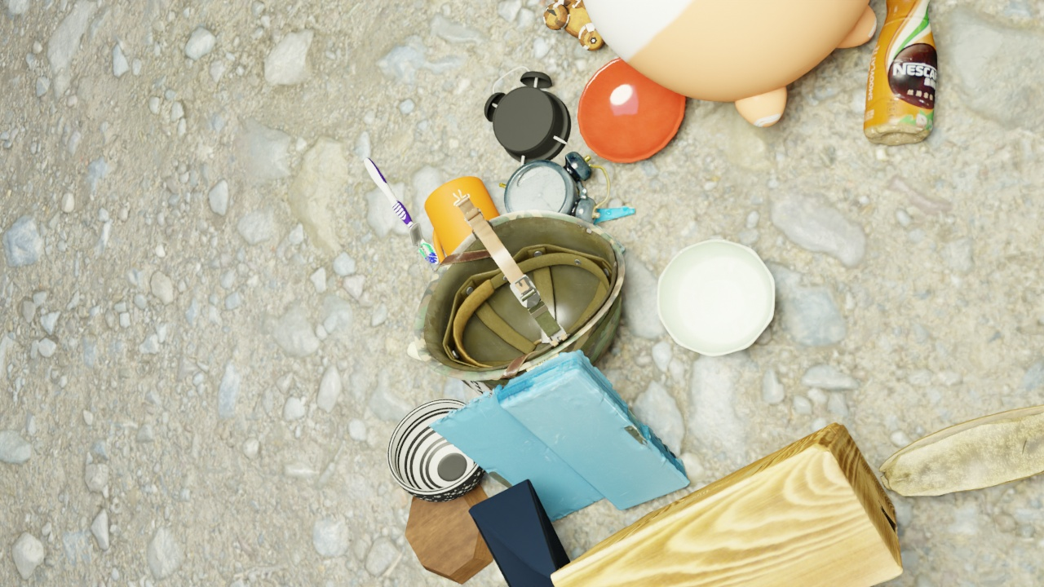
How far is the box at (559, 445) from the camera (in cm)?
74.9
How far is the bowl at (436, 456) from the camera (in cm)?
87.4
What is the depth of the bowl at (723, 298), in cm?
76.4
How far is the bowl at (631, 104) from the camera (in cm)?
83.4
